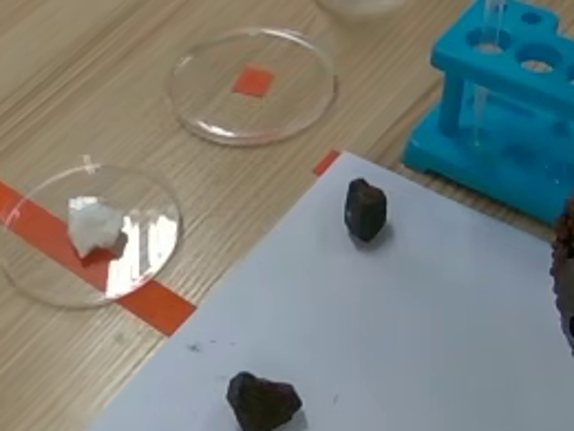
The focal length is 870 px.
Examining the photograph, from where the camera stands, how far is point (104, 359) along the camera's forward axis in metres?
0.374

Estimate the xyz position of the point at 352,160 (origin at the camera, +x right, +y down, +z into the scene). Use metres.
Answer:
(0.031, -0.028, 0.445)

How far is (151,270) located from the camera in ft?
1.327

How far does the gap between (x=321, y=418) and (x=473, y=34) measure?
0.583 feet

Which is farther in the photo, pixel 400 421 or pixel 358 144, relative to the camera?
pixel 358 144

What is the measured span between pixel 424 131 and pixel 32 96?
22.4 cm

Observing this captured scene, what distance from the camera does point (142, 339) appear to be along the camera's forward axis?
37.9 cm

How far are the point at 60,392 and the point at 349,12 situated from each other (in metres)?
0.285

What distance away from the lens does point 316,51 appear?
0.503 m

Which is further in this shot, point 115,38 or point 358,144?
point 115,38

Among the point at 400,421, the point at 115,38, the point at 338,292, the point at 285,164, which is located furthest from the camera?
the point at 115,38

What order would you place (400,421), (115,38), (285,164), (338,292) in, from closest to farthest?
(400,421)
(338,292)
(285,164)
(115,38)

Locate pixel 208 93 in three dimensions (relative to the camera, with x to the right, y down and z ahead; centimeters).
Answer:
(-4.4, -6.8, 48.3)

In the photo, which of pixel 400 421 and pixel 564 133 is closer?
pixel 400 421

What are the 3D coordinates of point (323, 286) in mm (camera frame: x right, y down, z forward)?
(15, 32, 395)

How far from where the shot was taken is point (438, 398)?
35.7 cm

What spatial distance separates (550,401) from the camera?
0.356m

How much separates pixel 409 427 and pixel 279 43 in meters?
0.248

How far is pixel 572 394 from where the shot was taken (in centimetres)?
35.7

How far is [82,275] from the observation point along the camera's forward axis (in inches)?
15.89

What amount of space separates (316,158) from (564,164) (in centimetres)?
11.5

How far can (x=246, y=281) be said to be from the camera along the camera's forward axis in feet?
1.307

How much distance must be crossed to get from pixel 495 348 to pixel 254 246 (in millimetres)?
114
